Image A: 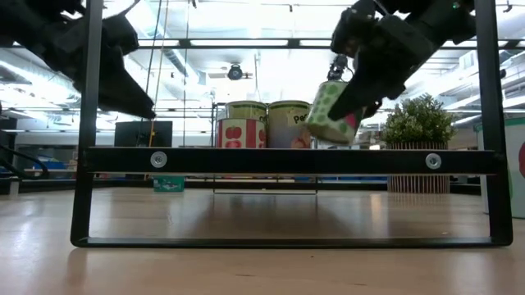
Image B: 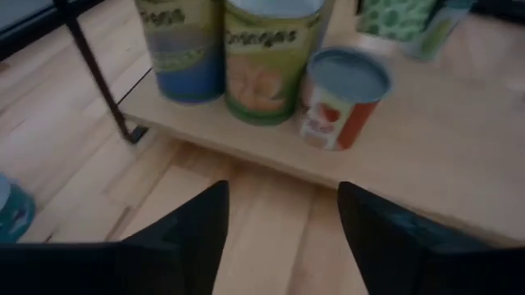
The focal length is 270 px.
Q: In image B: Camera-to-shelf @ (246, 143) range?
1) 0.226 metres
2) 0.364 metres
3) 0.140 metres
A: 1
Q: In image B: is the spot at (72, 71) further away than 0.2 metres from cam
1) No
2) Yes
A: 2
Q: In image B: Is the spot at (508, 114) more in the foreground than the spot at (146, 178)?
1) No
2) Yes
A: 1
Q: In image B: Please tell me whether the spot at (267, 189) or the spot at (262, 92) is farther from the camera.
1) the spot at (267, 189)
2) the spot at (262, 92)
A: 1
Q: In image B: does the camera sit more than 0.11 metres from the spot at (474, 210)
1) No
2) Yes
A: 2
